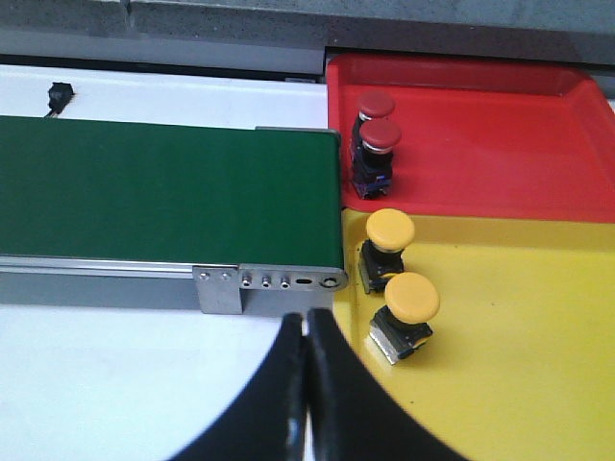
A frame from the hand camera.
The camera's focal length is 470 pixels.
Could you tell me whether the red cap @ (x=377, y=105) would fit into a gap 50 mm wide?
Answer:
Yep.
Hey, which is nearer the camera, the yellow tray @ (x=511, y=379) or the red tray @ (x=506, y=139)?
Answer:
The yellow tray.
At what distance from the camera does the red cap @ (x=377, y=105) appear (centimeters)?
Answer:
44.7 cm.
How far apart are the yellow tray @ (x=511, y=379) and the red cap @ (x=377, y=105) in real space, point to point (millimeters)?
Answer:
260 mm.
